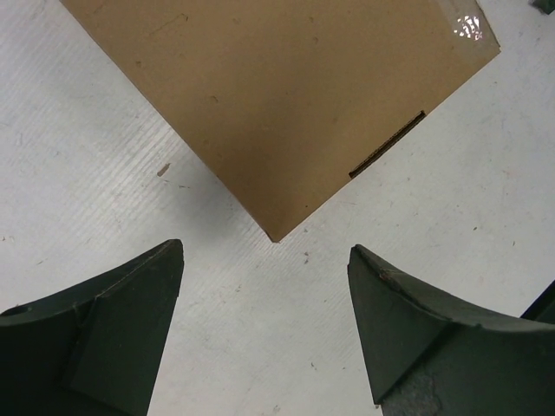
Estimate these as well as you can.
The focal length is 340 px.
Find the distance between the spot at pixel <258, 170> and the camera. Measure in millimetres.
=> It's roughly 199 millimetres from the lens.
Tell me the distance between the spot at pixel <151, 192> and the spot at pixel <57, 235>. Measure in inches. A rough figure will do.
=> Approximately 3 inches.
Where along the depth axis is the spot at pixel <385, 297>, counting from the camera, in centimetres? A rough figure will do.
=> Depth: 10 centimetres.
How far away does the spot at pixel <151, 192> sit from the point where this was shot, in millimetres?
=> 245 millimetres or so.
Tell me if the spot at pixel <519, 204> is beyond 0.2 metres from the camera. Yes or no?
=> Yes
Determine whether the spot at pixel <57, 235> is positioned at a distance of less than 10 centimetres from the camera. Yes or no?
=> No
